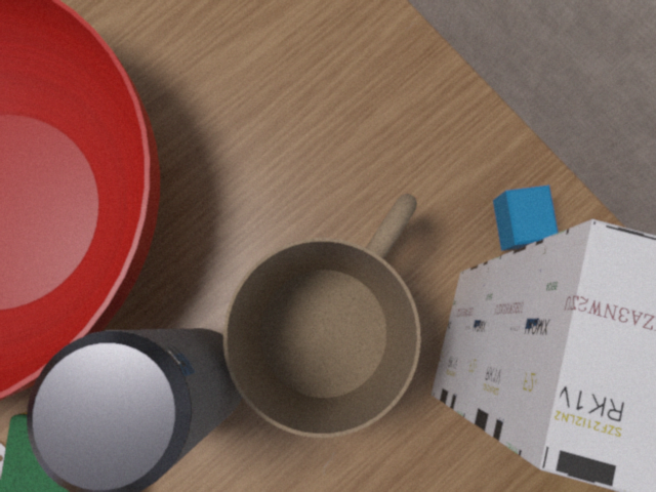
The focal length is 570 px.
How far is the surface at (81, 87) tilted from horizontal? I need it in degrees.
37
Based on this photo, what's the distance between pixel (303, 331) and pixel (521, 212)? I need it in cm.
13.2
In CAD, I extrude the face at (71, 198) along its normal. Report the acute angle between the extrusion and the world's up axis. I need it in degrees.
0
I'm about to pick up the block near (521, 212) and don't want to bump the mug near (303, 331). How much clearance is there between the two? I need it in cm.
5.2
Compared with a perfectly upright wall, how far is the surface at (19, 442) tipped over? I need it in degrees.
90
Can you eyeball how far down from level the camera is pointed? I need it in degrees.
82
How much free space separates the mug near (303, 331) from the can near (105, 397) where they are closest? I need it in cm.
0.4
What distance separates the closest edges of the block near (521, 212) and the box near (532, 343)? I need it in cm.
1.7
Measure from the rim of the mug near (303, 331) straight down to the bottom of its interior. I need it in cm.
7.2
